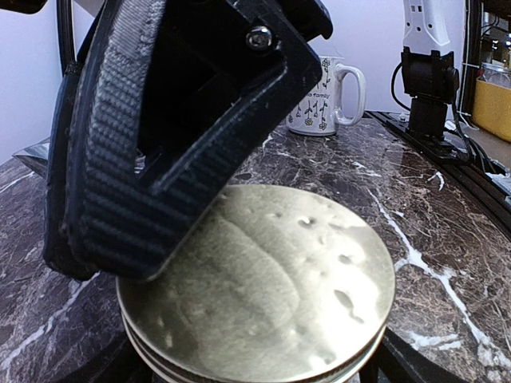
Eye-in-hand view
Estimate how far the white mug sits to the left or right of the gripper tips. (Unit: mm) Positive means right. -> 101
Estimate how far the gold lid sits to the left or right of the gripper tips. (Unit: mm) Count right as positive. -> 3
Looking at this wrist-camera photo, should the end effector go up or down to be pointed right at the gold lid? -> up
